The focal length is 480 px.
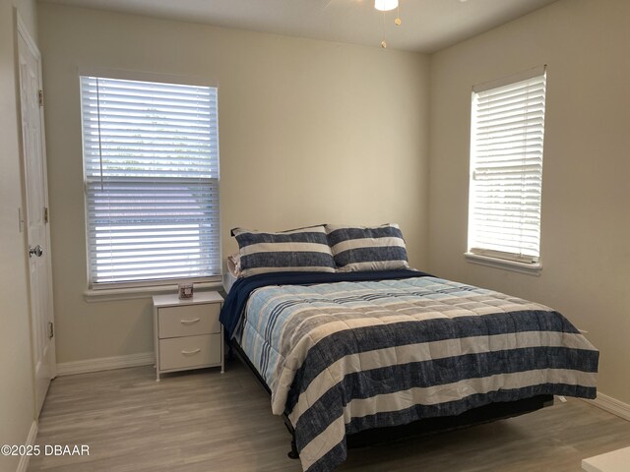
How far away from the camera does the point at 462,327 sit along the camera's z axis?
2.27 meters

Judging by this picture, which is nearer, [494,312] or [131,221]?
[494,312]

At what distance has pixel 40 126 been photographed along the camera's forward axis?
3182 millimetres

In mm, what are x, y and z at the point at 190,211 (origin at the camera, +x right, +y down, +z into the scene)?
(-967, -187, 3715)

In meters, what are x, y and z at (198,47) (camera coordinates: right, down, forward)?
(-0.89, -1.43, 3.64)

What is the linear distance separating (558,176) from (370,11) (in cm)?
173

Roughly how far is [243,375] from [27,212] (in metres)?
1.76

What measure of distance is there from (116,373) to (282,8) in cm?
284

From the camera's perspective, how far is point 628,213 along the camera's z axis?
9.09 ft

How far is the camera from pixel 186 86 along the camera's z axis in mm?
3629

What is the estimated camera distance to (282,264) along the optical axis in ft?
11.2

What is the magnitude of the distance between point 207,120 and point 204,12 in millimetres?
765

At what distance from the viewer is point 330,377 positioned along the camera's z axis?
1971 mm

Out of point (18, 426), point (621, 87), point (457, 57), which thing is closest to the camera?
point (18, 426)

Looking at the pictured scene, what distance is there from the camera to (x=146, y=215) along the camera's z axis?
3592 millimetres

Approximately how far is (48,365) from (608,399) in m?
3.58

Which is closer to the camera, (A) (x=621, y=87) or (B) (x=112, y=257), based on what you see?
(A) (x=621, y=87)

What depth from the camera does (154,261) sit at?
11.9 feet

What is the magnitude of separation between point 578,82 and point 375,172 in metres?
1.74

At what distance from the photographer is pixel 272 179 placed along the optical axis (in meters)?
3.92

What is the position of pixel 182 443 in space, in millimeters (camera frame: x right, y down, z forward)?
(-687, 1080, 2482)

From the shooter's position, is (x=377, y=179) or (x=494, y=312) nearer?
(x=494, y=312)

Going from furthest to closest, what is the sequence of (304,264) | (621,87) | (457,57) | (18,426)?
(457,57) → (304,264) → (621,87) → (18,426)
